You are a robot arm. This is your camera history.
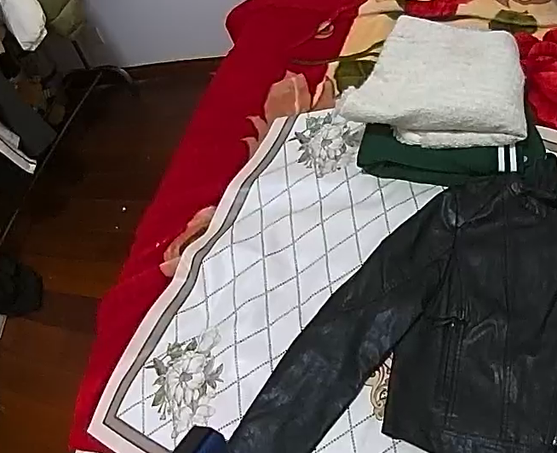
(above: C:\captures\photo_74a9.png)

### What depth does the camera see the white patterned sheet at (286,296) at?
The white patterned sheet at (286,296) has a depth from the camera of 839 mm.

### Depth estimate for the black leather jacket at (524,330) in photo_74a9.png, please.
The black leather jacket at (524,330) in photo_74a9.png appears at a camera distance of 676 mm.

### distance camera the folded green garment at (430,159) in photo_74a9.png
In camera coordinates, the folded green garment at (430,159) in photo_74a9.png has a depth of 869 mm.

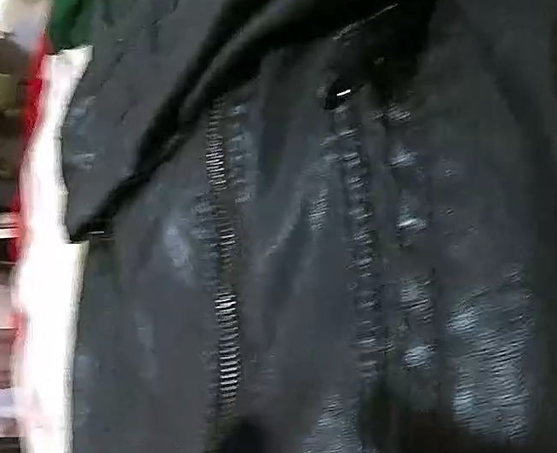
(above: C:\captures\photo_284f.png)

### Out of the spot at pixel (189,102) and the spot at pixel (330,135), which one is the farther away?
Checking the spot at pixel (189,102) against the spot at pixel (330,135), the farther from the camera turns out to be the spot at pixel (189,102).

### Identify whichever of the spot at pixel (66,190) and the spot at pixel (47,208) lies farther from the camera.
Seen from the camera, of the spot at pixel (66,190) and the spot at pixel (47,208) the further one is the spot at pixel (47,208).

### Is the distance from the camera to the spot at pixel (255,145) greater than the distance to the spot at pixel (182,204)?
no

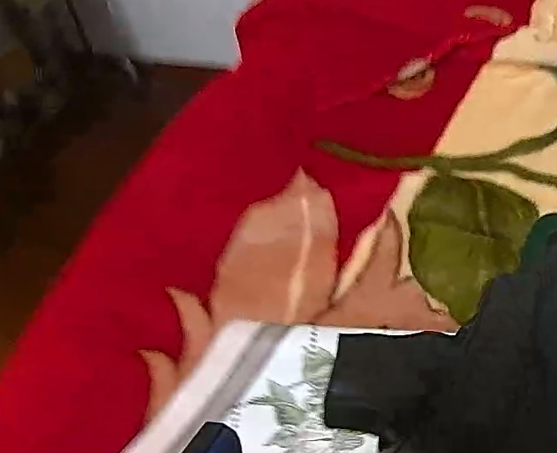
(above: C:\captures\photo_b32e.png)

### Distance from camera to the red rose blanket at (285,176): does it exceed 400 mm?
yes

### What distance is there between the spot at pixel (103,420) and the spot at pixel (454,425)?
The vector from the spot at pixel (103,420) to the spot at pixel (454,425) has a length of 303 mm.

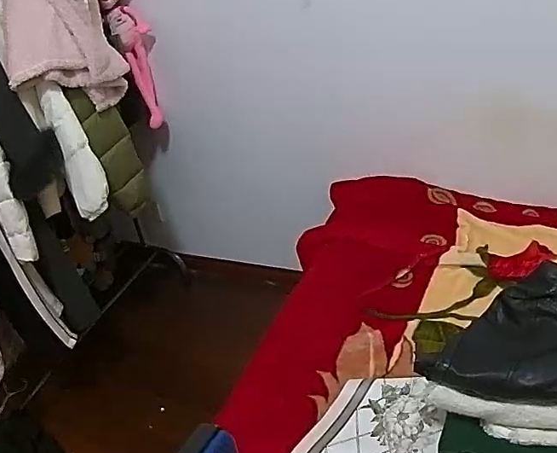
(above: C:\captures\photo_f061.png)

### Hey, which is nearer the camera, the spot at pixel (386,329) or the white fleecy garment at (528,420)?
Of the spot at pixel (386,329) and the white fleecy garment at (528,420), nearest the camera position is the white fleecy garment at (528,420).

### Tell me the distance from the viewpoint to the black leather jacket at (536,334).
Judging by eye, the black leather jacket at (536,334) is 726 mm from the camera.

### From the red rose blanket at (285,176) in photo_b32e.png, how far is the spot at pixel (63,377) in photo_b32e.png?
The 3D distance between the red rose blanket at (285,176) in photo_b32e.png and the spot at pixel (63,377) in photo_b32e.png comes to 272 mm.

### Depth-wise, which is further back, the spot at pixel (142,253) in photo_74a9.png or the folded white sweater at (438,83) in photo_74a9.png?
For the spot at pixel (142,253) in photo_74a9.png versus the folded white sweater at (438,83) in photo_74a9.png, the deeper object is the spot at pixel (142,253) in photo_74a9.png.

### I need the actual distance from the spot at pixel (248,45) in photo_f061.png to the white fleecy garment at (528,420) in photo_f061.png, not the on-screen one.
The estimated distance from the white fleecy garment at (528,420) in photo_f061.png to the spot at pixel (248,45) in photo_f061.png is 1257 mm.

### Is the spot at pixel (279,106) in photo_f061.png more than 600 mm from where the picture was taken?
yes

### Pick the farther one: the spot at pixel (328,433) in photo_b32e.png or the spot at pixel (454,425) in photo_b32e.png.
Of the two, the spot at pixel (328,433) in photo_b32e.png and the spot at pixel (454,425) in photo_b32e.png, the farther is the spot at pixel (328,433) in photo_b32e.png.

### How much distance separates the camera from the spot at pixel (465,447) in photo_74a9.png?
Looking through the camera, the spot at pixel (465,447) in photo_74a9.png is about 604 mm away.

